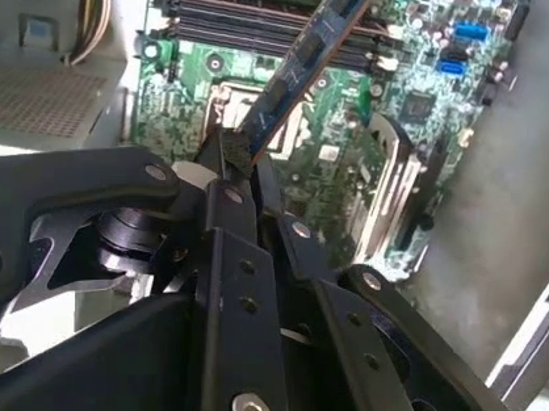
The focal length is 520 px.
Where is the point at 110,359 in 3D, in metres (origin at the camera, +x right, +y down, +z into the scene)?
(-0.022, 0.021, 0.068)

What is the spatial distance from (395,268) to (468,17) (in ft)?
0.682

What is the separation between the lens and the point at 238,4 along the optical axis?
30.8 cm

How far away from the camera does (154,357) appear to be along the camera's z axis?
0.238ft

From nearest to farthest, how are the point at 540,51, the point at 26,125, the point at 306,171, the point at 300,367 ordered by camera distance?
the point at 300,367 < the point at 26,125 < the point at 540,51 < the point at 306,171

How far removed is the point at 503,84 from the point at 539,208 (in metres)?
0.095

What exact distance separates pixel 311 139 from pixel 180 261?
28.5 cm

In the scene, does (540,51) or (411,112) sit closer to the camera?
(540,51)

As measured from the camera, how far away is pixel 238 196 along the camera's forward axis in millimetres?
126

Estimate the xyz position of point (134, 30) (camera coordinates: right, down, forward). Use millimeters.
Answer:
(-94, -118, 337)

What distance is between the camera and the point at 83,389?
0.203 ft

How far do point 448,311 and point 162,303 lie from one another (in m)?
0.357

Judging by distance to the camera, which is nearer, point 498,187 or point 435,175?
point 498,187

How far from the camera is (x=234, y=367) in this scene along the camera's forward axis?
0.069 m

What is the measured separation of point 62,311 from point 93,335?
0.214 metres

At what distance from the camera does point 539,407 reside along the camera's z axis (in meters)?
0.550

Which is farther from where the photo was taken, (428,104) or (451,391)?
(428,104)

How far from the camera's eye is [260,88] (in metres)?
0.355

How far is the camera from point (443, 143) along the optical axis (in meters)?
0.393

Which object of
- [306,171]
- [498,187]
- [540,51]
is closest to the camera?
[540,51]

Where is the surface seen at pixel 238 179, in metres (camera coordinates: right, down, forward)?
(-0.010, -0.007, 0.138)

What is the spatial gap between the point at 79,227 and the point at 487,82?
1.108 feet

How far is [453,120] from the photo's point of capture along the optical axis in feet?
1.271
